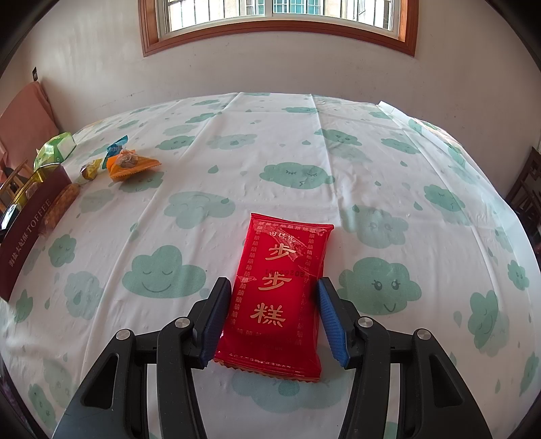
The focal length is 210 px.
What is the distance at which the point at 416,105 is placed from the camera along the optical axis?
81.2 cm

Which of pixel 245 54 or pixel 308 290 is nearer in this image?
pixel 308 290

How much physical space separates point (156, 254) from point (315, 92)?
1.124m

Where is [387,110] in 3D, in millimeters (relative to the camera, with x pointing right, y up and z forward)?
(274, 279, 377)

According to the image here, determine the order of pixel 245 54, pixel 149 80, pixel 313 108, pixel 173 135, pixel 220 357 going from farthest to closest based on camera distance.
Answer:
1. pixel 149 80
2. pixel 245 54
3. pixel 313 108
4. pixel 173 135
5. pixel 220 357

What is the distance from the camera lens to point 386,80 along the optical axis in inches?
30.17

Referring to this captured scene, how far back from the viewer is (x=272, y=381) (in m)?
0.092

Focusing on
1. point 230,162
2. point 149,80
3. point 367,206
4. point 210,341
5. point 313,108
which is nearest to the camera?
point 210,341

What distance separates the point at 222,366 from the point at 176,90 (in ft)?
4.565

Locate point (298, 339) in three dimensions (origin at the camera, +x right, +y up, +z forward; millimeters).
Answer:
(14, -58, 97)

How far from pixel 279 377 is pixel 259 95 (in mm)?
511

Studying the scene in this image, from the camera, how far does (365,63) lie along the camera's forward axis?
0.731 metres

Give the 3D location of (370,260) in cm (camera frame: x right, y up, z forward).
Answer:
(7.3, -2.3, 14.0)

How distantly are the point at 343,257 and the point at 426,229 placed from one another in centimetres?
9.8

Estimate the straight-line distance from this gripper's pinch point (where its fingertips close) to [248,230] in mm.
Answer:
50

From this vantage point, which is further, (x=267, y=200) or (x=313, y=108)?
(x=313, y=108)

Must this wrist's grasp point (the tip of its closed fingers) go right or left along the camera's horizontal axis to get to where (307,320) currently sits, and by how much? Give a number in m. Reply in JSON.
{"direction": "right", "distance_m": 0.018}

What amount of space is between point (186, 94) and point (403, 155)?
1250mm

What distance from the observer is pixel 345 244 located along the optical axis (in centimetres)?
14.9

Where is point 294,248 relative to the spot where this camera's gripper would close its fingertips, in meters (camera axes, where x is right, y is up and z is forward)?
(0.013, 0.024, 0.002)

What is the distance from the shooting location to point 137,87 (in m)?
0.937

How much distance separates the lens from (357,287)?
5.00 inches

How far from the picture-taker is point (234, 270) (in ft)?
0.450

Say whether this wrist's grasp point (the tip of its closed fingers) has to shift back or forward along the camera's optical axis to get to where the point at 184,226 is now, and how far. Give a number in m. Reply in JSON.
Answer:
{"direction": "forward", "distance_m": 0.034}

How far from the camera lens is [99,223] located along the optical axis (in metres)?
0.167

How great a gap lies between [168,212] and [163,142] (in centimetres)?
17.3

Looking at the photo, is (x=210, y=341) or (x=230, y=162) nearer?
(x=210, y=341)
